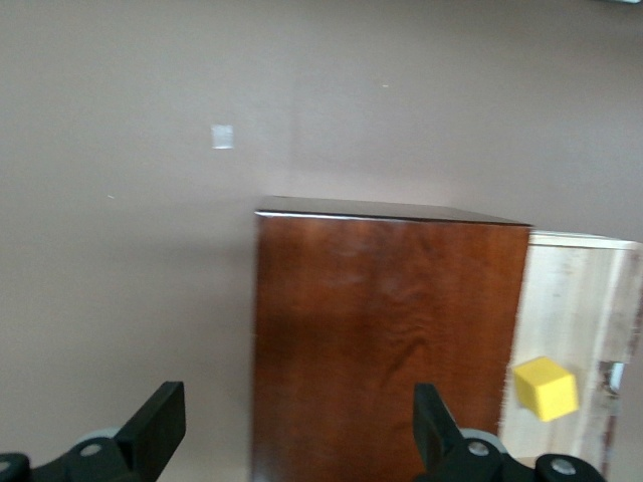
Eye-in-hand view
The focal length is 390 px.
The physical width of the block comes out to 7cm.
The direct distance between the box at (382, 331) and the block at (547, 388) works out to 25cm.
